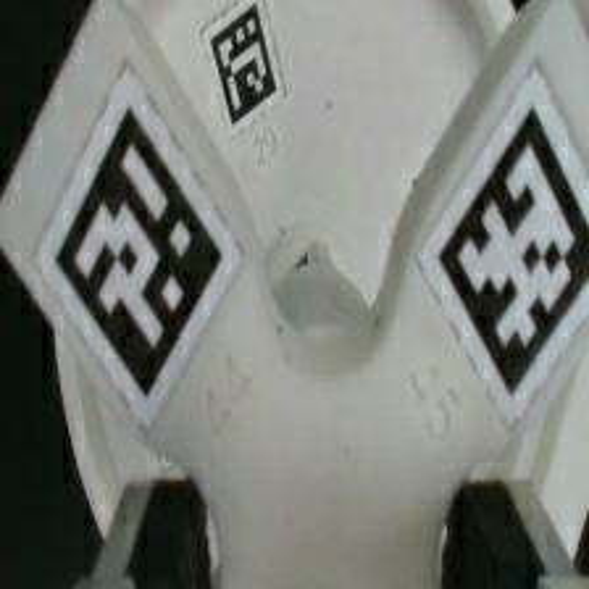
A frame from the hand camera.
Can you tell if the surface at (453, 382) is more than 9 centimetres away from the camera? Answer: No
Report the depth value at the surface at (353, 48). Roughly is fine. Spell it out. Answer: Fourteen centimetres
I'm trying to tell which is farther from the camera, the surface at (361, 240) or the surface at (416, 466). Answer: The surface at (361, 240)
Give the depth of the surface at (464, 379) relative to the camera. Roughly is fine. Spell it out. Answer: Six centimetres
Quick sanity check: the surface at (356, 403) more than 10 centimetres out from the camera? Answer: No
